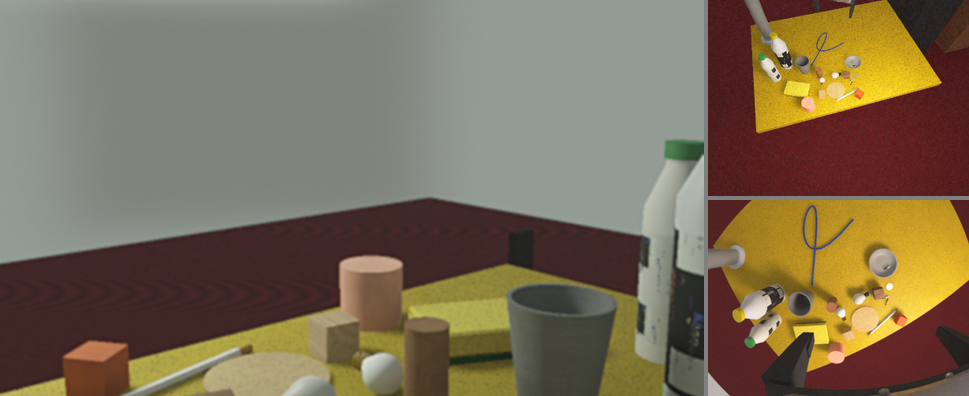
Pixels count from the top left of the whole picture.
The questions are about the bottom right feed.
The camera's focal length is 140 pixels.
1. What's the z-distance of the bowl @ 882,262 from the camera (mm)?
389 millimeters
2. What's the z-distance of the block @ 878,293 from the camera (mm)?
387 millimeters
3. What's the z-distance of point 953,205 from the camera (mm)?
1010 millimeters
